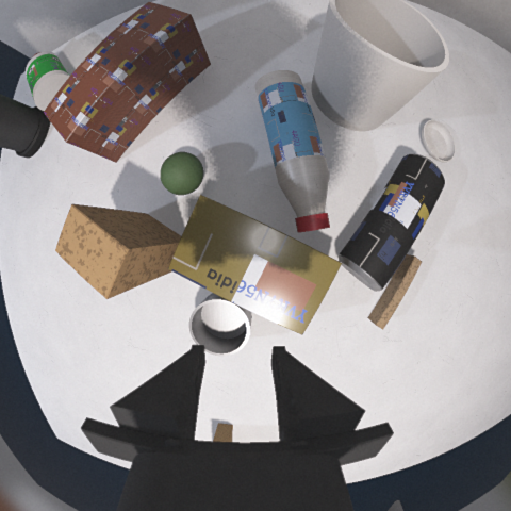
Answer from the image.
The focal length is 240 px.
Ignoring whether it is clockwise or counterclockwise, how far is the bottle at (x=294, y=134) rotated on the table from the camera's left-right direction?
around 80 degrees
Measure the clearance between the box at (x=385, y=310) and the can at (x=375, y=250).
around 0.016m
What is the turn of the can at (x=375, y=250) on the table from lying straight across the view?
around 53 degrees
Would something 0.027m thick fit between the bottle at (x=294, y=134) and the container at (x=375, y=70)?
no
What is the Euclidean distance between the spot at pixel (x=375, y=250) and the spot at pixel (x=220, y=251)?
around 0.127m
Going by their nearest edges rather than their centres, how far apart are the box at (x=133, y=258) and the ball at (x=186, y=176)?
around 0.034m
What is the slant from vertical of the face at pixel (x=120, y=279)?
around 1 degree
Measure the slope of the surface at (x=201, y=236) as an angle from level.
around 0 degrees
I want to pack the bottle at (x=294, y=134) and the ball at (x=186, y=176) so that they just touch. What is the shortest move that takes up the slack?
around 0.065m
